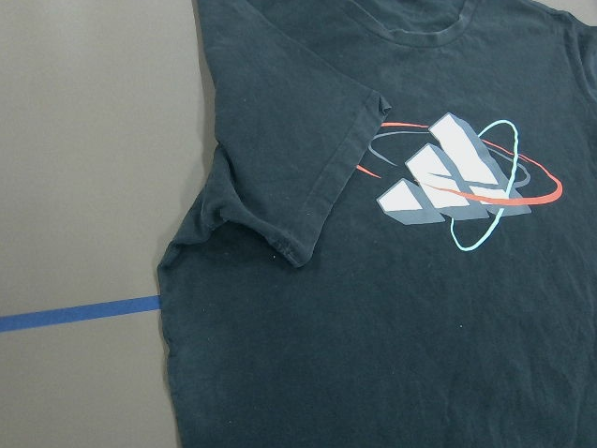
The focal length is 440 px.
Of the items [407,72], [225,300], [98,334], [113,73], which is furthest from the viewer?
[407,72]

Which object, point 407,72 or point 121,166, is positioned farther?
point 407,72

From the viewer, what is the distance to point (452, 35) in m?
0.478

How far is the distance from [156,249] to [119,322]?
2.23 inches

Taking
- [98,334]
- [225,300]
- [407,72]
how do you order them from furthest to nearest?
[407,72], [225,300], [98,334]

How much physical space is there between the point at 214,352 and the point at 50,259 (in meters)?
0.129

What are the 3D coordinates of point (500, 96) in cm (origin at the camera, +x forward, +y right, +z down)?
(47.3, 22.0, -13.9)

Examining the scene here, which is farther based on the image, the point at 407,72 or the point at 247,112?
the point at 407,72

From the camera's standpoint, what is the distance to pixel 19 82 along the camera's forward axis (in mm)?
328

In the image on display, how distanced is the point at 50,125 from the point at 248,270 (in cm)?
18.3

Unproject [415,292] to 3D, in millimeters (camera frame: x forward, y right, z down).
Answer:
(359, 96, 57)

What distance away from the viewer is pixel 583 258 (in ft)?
1.429

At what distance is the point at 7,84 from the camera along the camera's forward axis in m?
0.325

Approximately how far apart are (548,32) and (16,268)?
610 mm

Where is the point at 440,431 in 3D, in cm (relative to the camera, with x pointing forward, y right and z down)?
(33.2, 10.8, 15.9)

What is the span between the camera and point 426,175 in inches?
16.20

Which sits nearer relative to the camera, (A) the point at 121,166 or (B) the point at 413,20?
(A) the point at 121,166

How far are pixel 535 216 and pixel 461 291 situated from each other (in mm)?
125

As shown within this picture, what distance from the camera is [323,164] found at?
1.235ft

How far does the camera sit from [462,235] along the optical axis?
0.401m

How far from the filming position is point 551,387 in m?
0.375

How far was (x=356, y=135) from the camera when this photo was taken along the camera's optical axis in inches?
15.65

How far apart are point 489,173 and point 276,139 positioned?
221 millimetres
